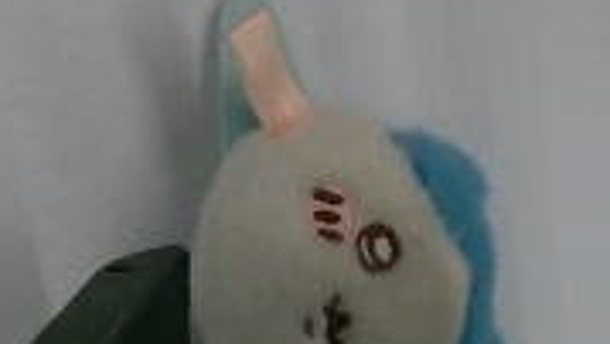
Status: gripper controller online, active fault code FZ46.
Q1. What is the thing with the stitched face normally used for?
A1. playing or cuddling

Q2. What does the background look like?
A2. plain and pale grey

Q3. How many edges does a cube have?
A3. 12

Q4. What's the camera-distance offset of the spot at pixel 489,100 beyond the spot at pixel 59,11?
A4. ~3.8 cm

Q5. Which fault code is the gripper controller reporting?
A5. FZ46

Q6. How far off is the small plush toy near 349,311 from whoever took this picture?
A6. ~11.1 cm

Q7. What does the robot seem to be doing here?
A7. handling a soft toy

